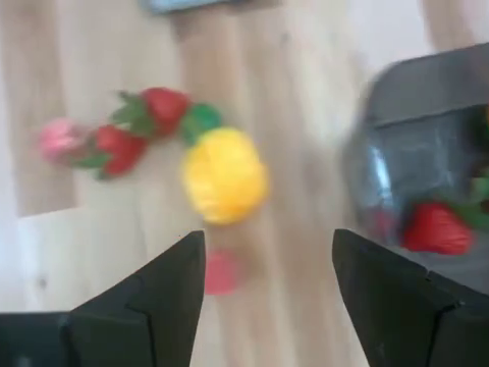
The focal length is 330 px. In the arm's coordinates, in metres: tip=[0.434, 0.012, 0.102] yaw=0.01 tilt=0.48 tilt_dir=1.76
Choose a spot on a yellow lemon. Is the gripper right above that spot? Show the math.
Yellow lemon: pixel (224, 171)
Going straight down, the gripper lands at: (270, 233)
Gap right in the image ≈ -0.026 m
Gap up in the image ≈ 0.034 m
Image right, in the arm's axes = (cos(yaw), sin(yaw)) = (cos(0.01), sin(0.01)) = (1.000, 0.010)
Image up, in the arm's axes = (-sin(yaw), cos(yaw)) = (-0.010, 1.000)
Move = gap right · image right + gap up · image up = -0.026 · (1.000, 0.010) + 0.034 · (-0.010, 1.000) = (-0.026, 0.034) m
Target = tip + move = (0.434, 0.012) + (-0.026, 0.034) = (0.408, 0.046) m
Length of the move = √((-0.026)² + 0.034²) = 0.043 m
Lined up (within 0.02 m)? 0.043 ≥ 0.02, so no
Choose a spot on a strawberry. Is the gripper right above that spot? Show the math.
Strawberry: pixel (437, 233)
Going straight down, the gripper lands at: (270, 233)
Gap right in the image ≈ 0.077 m
Gap up in the image ≈ 0.002 m
Image right, in the arm's axes = (cos(yaw), sin(yaw)) = (cos(0.01), sin(0.01)) = (1.000, 0.010)
Image up, in the arm's axes = (-sin(yaw), cos(yaw)) = (-0.010, 1.000)
Move = gap right · image right + gap up · image up = 0.077 · (1.000, 0.010) + 0.002 · (-0.010, 1.000) = (0.077, 0.003) m
Target = tip + move = (0.434, 0.012) + (0.077, 0.003) = (0.511, 0.015) m
Length of the move = √(0.077² + 0.003²) = 0.077 m
Lined up (within 0.02 m)? 0.077 ≥ 0.02, so no
